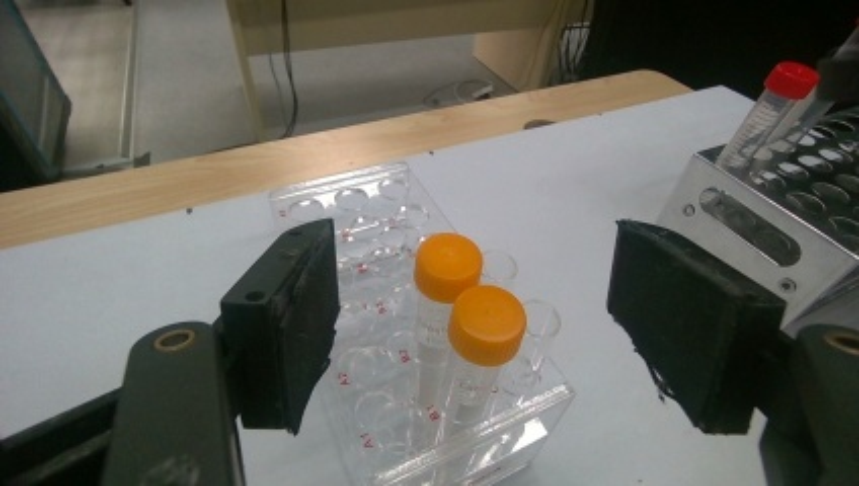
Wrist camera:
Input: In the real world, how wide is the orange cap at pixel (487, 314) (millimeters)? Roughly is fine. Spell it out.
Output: Nineteen millimetres.
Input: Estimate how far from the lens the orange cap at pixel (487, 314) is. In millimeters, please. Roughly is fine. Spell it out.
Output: One hundred twenty millimetres.
